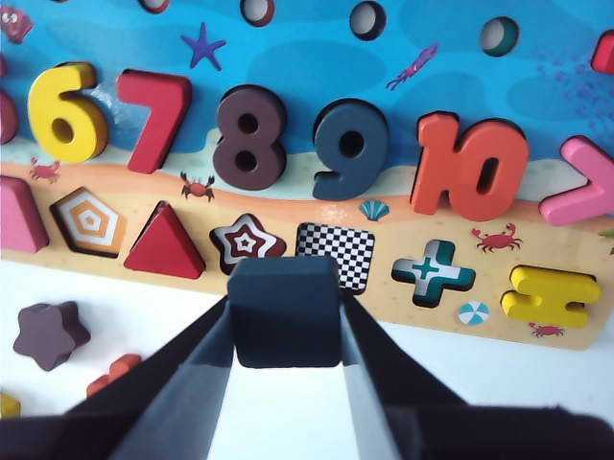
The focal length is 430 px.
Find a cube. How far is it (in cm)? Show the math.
Location: (285, 298)
Edge pixels: (283, 257), (285, 367)
Span in the image = √((285 − 283)² + (367 − 257)²) = 110 px
Physical span ≈ 2.9 cm
Depth = focal length × physical span / span in the image = 430 × 2.9 / 110 = 11.3 cm
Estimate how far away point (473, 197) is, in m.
0.17
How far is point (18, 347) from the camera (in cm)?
22.1
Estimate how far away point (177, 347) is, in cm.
8.6
